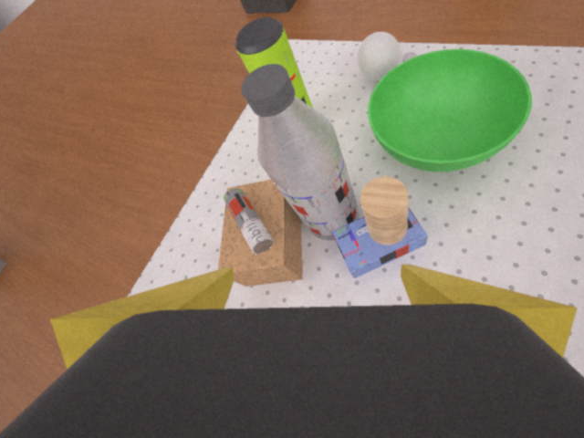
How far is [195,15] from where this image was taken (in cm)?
206.9

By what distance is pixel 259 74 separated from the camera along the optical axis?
176mm

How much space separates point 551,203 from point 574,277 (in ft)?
0.23

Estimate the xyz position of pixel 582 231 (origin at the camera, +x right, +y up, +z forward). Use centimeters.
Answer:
(26.3, -1.1, 22.9)

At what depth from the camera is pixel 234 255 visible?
0.28 metres

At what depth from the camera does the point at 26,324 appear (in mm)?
1327

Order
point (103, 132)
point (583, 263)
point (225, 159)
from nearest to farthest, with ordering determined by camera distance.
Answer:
point (583, 263) → point (225, 159) → point (103, 132)

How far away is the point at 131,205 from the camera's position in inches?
56.32

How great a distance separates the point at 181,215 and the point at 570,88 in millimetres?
498

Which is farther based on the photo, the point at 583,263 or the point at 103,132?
the point at 103,132

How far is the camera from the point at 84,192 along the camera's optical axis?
159.6 centimetres

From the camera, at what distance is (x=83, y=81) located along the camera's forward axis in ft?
7.11

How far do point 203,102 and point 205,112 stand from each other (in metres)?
0.09

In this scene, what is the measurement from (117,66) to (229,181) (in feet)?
7.43

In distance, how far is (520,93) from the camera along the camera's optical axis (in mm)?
255

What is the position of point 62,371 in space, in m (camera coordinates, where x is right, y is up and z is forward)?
(-0.841, -0.568, 1.158)

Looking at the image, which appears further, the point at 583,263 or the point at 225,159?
the point at 225,159
